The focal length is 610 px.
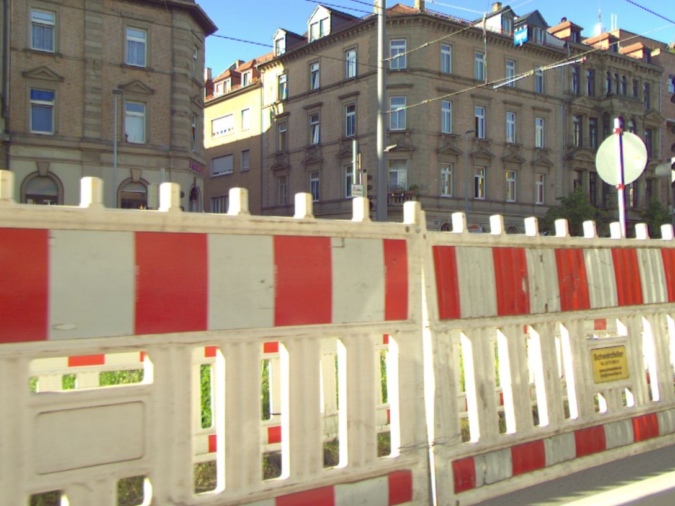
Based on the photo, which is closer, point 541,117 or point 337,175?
point 337,175

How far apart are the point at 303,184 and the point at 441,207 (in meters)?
9.84

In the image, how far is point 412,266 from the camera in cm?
3778

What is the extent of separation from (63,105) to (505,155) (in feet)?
92.9

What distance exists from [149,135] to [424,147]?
56.7ft

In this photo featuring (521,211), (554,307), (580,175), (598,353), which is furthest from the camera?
(580,175)

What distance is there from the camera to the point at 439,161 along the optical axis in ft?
131

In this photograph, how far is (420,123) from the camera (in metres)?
37.9

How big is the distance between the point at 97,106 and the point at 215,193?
2560 centimetres

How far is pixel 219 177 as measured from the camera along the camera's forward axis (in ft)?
165

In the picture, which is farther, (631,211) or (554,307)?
(631,211)

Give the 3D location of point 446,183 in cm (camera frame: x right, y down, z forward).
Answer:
(688, -427, 3972)

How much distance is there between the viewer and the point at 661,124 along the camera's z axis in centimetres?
5338

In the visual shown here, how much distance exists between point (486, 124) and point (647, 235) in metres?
14.7

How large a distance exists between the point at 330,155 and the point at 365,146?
10.5ft

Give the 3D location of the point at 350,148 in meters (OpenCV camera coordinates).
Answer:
(0.77, -6.44, 39.21)

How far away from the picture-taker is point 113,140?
26.9m

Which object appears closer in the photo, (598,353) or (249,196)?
(598,353)

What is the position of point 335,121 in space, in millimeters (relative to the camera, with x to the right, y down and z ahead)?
(-190, -8394, 40403)

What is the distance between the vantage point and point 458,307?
2.20m

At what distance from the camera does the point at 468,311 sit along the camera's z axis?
2.23 meters

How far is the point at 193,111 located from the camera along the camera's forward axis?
30.9m

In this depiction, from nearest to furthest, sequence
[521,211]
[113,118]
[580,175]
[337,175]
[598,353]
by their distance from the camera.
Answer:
[598,353]
[113,118]
[337,175]
[521,211]
[580,175]
